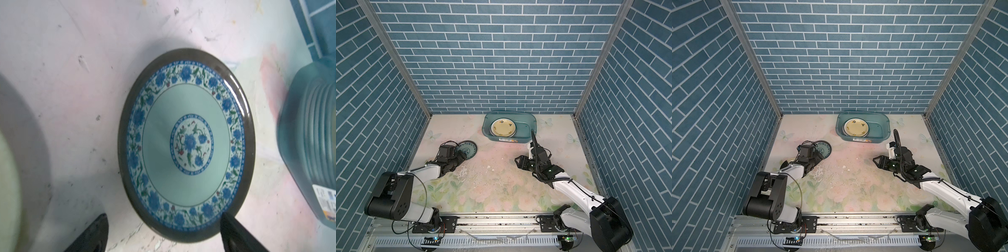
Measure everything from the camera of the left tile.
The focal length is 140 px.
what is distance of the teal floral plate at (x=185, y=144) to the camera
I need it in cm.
13.0
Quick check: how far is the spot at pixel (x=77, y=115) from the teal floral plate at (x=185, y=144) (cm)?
8.7
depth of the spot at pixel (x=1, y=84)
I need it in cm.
7.3
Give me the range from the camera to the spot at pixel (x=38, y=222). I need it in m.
0.072
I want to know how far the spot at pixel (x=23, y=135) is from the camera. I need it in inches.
2.9
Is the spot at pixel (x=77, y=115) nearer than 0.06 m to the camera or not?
no
